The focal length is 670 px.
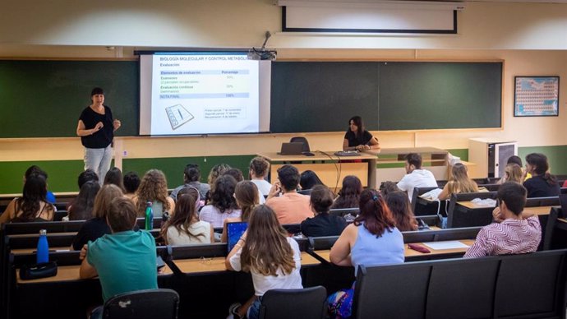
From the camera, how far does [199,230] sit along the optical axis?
5008 millimetres

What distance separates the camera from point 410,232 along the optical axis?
5137mm

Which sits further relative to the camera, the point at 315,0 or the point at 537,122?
the point at 537,122

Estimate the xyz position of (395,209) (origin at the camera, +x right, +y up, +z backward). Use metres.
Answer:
(0.88, -0.39, -5.24)

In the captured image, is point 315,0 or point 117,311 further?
point 315,0

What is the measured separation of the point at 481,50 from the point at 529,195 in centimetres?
542

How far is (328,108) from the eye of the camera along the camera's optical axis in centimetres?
1117

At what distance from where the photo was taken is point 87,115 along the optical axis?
8641mm

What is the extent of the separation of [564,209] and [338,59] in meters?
6.03

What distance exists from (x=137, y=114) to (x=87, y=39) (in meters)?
2.34

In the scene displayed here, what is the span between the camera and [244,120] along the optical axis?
10773 mm

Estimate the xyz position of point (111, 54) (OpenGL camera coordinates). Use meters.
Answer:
(-2.59, 1.58, -10.08)

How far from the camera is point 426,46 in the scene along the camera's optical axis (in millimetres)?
9516

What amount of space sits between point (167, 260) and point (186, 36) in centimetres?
459

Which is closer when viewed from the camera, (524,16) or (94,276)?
(94,276)

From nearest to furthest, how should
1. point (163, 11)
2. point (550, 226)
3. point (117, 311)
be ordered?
point (117, 311)
point (550, 226)
point (163, 11)

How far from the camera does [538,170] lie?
6988mm

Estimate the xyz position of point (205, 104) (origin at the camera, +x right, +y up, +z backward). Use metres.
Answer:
(-1.23, 0.88, -10.58)

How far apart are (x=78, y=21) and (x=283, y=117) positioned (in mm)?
3927

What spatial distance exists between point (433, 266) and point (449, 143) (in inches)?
316

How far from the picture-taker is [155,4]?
8375 millimetres

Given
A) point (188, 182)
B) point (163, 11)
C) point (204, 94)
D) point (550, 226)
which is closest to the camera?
point (550, 226)

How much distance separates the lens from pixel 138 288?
3.82 meters
